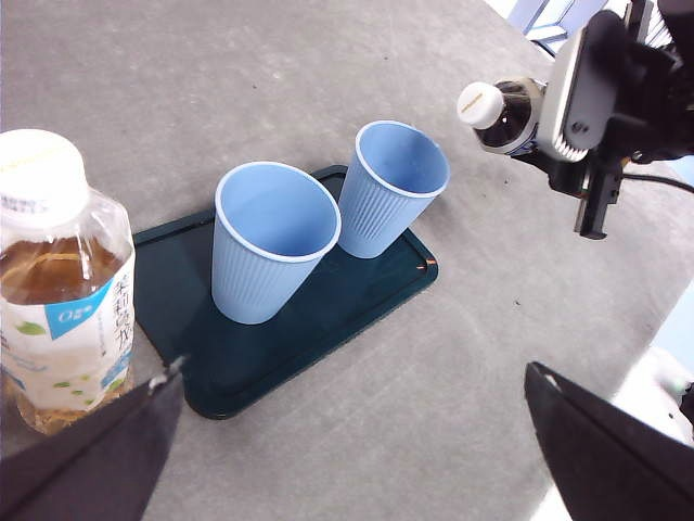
How do I reposition the tool tip sideways and up or down so it's aimed at the bottle at pixel (502, 111)? I need it in inches. -> 3.8 in to the right, 2.0 in up.
Which way must you shift to be aligned with the tray at pixel (236, 363): left or right? -> Left.
Quick one: depth of the bottle at pixel (502, 111)? I need it in inches. -> Roughly 12.9 in.
Find the distance between the tray at pixel (236, 363) and the camera. I need it in inches. -> Roughly 14.4 in.
